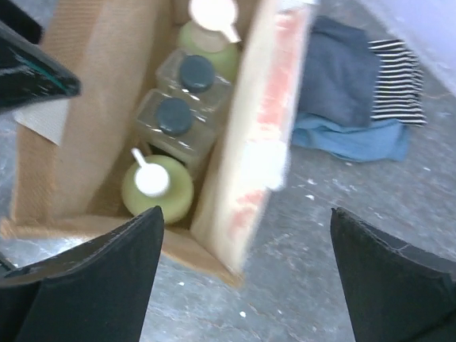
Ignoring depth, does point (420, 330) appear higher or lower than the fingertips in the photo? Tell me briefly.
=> In the photo, point (420, 330) appears lower than the fingertips.
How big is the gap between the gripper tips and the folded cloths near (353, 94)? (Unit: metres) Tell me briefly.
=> The fingertips are 0.401 meters from the folded cloths near (353, 94).
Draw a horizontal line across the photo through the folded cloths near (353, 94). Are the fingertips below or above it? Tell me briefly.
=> The fingertips appear below the folded cloths near (353, 94) in the photo.
